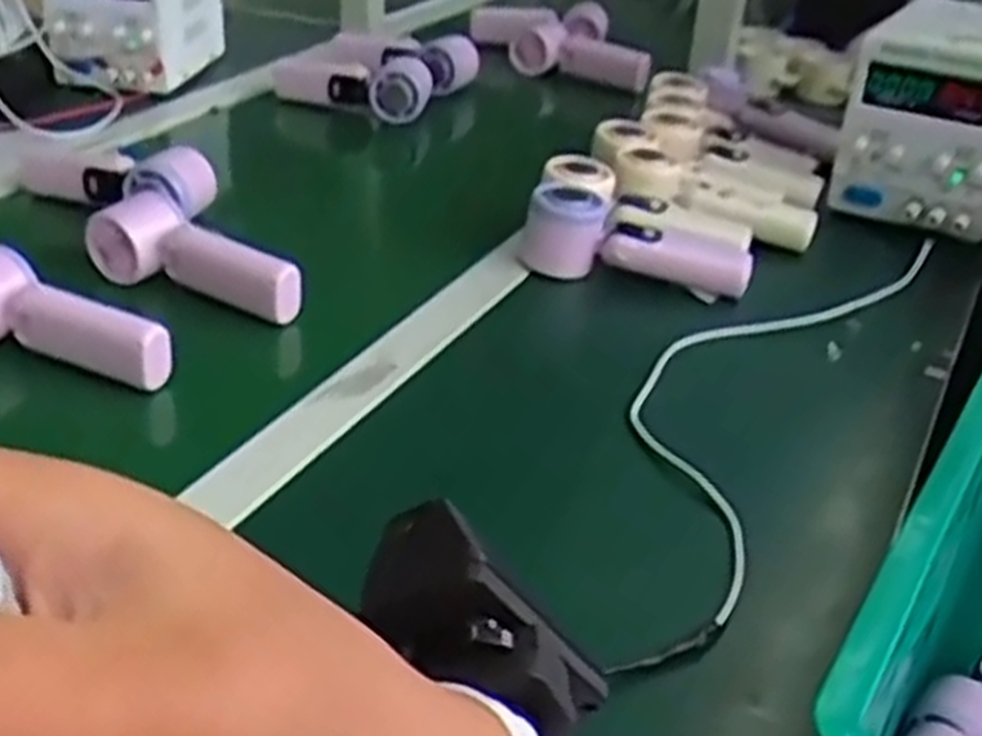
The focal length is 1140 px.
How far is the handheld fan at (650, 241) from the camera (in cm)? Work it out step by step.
Opposite edges: (524, 222), (751, 274)
Actual size ≈ 17.9 cm
Size in the image = sqrt((751 - 524)^2 + (274 - 222)^2) = 233 px
Depth = focal length * actual size / size in the image = 1140 * 17.9 / 233 = 87.6 cm
